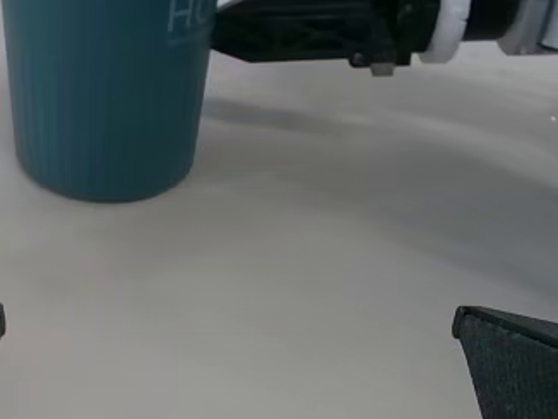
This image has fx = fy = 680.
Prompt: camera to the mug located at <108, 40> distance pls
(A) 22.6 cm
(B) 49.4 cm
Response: (A) 22.6 cm

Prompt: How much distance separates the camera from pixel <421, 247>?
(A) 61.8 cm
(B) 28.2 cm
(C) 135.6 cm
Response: (B) 28.2 cm

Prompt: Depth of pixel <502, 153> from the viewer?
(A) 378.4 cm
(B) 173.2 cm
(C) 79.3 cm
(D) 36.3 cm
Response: (D) 36.3 cm

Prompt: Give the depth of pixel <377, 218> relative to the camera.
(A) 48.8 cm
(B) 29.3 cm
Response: (B) 29.3 cm

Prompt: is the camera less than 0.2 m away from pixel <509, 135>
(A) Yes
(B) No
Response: (B) No

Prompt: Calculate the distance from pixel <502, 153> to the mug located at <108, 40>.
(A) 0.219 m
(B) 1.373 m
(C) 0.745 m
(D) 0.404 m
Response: (A) 0.219 m

